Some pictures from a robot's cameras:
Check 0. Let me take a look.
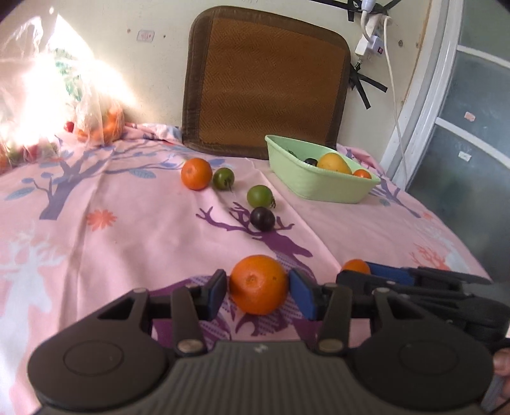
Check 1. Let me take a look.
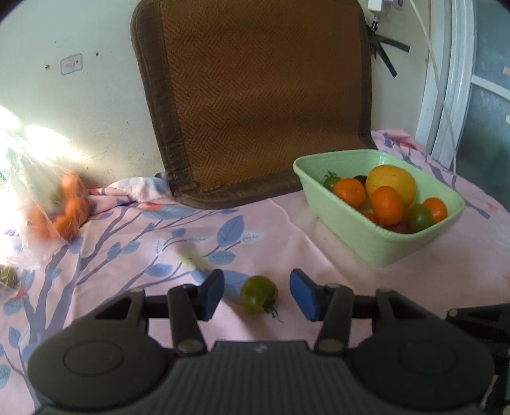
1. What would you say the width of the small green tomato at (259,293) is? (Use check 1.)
2.6 cm
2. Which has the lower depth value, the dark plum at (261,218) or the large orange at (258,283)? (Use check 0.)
the large orange
